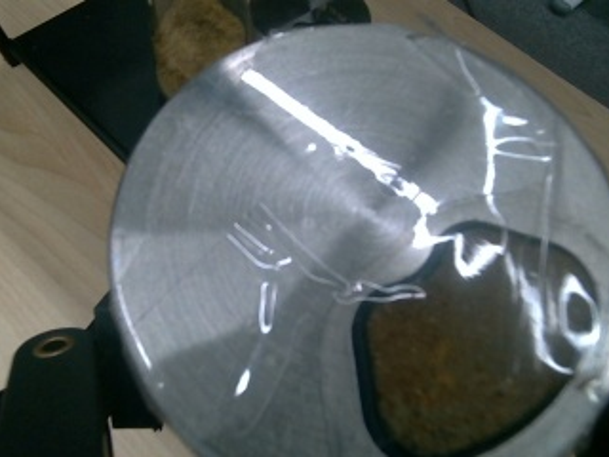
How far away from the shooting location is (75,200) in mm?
243

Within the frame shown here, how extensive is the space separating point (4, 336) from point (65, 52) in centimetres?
19.3

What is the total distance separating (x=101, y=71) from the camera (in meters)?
0.273

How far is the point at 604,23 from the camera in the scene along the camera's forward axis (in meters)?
1.715

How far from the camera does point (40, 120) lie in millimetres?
261

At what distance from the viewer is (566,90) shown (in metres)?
0.355

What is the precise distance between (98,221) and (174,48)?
0.110 metres

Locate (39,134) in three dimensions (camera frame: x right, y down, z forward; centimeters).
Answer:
(-17.3, -6.1, 25.7)

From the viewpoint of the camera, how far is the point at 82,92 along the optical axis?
0.265m

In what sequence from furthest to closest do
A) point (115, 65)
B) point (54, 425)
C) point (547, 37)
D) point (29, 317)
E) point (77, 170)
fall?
1. point (547, 37)
2. point (115, 65)
3. point (77, 170)
4. point (29, 317)
5. point (54, 425)

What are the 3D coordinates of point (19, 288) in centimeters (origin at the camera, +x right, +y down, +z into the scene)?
(-15.8, 3.3, 21.8)

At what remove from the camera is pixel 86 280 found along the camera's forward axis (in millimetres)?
226

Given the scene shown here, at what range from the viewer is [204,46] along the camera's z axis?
223 mm

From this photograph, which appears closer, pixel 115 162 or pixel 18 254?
pixel 18 254

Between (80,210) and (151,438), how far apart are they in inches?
5.37

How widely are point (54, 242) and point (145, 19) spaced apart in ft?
0.583

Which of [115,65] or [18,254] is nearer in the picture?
[18,254]
